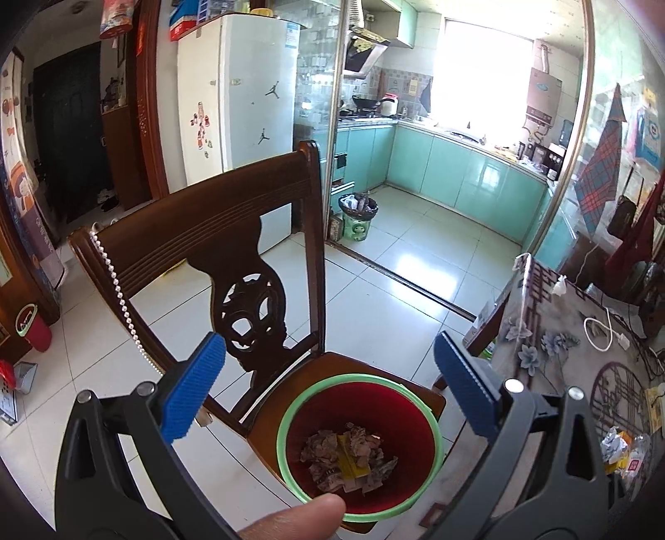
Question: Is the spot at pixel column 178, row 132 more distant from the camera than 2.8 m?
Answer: No

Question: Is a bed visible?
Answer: No

